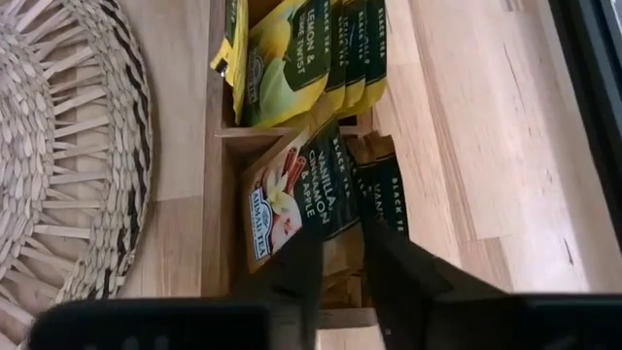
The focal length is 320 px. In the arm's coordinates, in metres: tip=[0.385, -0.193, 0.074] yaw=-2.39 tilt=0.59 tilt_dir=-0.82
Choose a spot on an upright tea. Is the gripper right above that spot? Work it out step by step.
Upright tea: at (302, 190)
Spot straight below the gripper: (347, 230)
Offset right in the image: about -0.016 m
Offset up in the image: about 0.016 m
Image right, in the arm's axes = (cos(yaw), sin(yaw)) = (cos(-2.39), sin(-2.39)) = (-0.731, -0.683)
Image up, in the arm's axes = (-sin(yaw), cos(yaw)) = (0.683, -0.731)
Move = offset right * image right + offset up * image up = -0.016 * (-0.731, -0.683) + 0.016 * (0.683, -0.731) = (0.023, -0.001) m
Goal = tip + move = (0.385, -0.193) + (0.023, -0.001) = (0.408, -0.194) m
Length of the move = sqrt(0.023^2 + (-0.001)^2) = 0.023 m
Lined up (within 0.02 m)? 0.023 >= 0.02, so no
